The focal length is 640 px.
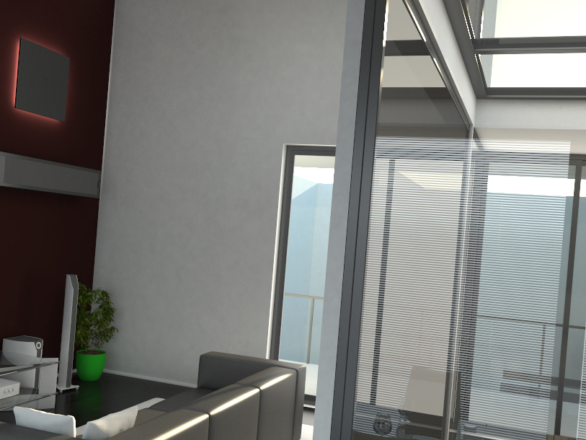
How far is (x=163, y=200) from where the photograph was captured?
7236mm

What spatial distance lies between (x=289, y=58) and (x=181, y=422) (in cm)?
434

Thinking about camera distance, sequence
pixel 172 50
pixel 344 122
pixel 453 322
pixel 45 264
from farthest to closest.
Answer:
pixel 172 50 → pixel 45 264 → pixel 344 122 → pixel 453 322

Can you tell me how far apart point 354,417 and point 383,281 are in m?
0.38

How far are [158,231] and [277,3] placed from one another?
111 inches

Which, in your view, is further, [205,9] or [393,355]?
[205,9]

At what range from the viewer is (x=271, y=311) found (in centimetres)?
676

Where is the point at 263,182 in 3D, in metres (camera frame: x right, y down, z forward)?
(-0.31, -0.39, 6.82)

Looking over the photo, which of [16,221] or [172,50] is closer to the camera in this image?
[16,221]

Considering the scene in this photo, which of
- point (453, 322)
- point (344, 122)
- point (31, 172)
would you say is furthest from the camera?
point (31, 172)

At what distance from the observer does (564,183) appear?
1577mm

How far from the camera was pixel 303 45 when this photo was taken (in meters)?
6.74

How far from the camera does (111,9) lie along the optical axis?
297 inches

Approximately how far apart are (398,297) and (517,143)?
504 millimetres

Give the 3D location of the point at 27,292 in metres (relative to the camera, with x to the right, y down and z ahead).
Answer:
(-2.70, 0.74, 6.56)

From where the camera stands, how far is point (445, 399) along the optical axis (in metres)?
1.65

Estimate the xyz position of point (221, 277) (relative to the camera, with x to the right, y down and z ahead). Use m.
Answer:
(-0.77, 0.62, 6.94)

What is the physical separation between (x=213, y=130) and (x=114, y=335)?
2623 mm

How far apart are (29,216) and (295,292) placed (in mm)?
2813

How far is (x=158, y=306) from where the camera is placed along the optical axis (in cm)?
719

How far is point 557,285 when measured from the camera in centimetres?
157

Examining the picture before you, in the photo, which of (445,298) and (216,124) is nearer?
(445,298)

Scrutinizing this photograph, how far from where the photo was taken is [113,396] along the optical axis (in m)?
6.39
